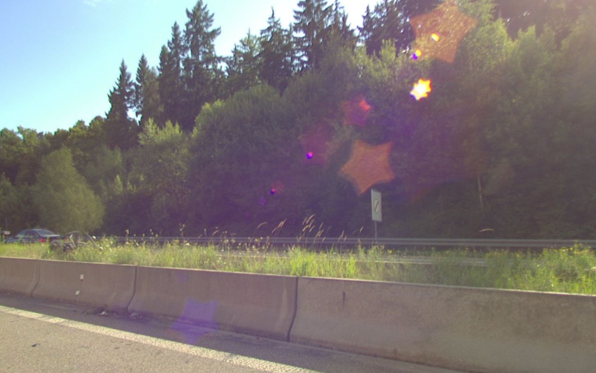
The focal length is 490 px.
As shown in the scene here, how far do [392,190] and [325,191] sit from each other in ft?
13.2

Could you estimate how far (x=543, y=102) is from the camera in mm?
24425

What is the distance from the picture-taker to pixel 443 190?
1107 inches

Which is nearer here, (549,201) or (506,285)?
(506,285)

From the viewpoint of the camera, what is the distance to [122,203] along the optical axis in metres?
40.6

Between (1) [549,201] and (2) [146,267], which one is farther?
(1) [549,201]

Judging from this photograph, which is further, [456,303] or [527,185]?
[527,185]

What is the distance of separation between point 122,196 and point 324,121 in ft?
64.8

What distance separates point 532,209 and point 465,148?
14.3 ft

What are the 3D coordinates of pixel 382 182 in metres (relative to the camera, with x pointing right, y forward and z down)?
(4.85, 30.22, -0.17)

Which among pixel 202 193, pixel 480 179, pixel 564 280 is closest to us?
pixel 564 280

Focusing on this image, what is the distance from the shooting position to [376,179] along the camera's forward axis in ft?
102

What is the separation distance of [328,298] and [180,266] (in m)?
3.27

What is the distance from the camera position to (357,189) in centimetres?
3302

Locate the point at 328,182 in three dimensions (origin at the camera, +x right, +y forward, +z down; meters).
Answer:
(1.81, 31.40, -0.20)

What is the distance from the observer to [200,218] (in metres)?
39.8

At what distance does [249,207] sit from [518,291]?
28.0 metres

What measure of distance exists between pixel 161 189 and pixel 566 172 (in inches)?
1090

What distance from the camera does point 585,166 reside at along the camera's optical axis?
25827 millimetres

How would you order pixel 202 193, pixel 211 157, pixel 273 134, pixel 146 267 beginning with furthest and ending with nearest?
1. pixel 211 157
2. pixel 202 193
3. pixel 273 134
4. pixel 146 267

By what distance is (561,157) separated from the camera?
23850 mm

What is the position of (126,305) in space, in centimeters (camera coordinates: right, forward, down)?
(-308, 838, 206)

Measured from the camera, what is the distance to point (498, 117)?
82.1 ft
